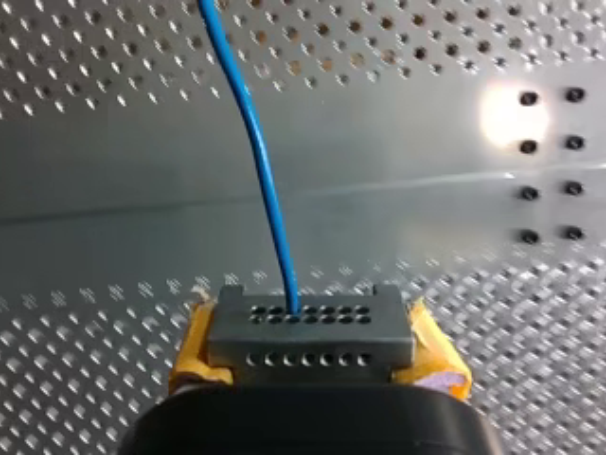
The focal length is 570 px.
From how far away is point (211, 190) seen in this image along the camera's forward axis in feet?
1.246

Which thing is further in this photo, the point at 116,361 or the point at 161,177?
the point at 116,361

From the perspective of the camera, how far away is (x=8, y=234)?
1.253ft

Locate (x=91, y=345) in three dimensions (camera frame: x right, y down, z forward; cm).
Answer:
(-14.9, 8.3, 39.9)

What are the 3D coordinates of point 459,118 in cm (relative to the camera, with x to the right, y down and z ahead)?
(10.2, -7.1, 37.5)

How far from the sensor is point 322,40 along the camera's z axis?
36.2 centimetres

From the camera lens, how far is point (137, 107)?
0.367 metres

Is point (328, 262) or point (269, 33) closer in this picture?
point (269, 33)

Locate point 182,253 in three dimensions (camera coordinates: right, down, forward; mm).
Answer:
(-82, 17, 388)

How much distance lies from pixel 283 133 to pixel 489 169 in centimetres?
13.9

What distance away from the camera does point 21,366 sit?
15.79 inches

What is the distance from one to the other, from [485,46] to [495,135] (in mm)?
56

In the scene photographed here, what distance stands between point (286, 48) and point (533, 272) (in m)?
0.226

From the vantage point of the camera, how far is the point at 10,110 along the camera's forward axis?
0.366m

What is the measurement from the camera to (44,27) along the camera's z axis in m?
0.355

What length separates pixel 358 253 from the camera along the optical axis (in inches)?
15.41

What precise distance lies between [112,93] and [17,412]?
23.7cm

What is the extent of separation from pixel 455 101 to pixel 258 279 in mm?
176

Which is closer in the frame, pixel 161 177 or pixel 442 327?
pixel 161 177

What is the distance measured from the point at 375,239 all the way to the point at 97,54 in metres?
0.216

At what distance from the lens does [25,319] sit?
39.4cm
